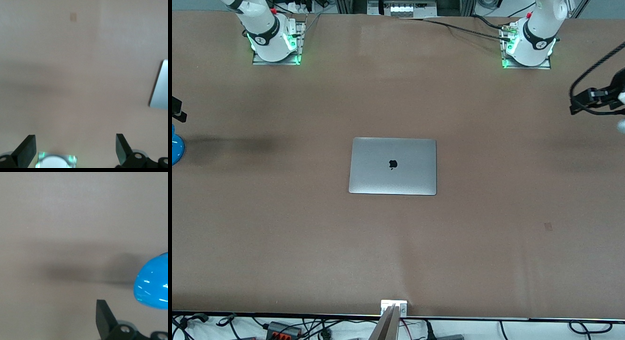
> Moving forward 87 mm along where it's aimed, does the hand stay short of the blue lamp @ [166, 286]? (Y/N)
Y
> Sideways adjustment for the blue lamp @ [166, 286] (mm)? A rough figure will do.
212 to the right
